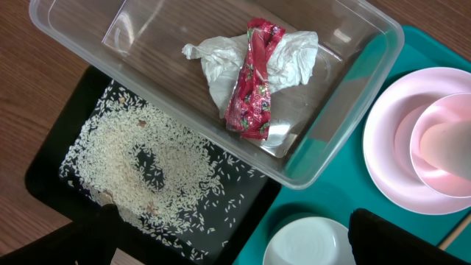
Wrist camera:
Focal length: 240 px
Say the move that gets the fingers lined up with the white napkin at (221, 51). [mm] Reply in plain English.
Answer: Adjust 16 mm left and 37 mm up.
How far does the hand have to reach forward to get level with the red wrapper at (247, 114) in mm? Reply in plain English.
Answer: Approx. 180 mm.
What's the spacing between the jaw tips and the black tray at (48, 188) in mm? Reply in plain English.
Answer: About 333 mm from the black tray at (48, 188).
How far is the white napkin at (221, 51) beyond where the jaws currently end, along the gripper axis in mm? Reply in plain English.
Answer: 202 mm along the approach axis.
To center the gripper on the red wrapper at (247, 114), go left or right? Reply in plain English.
Answer: Right!
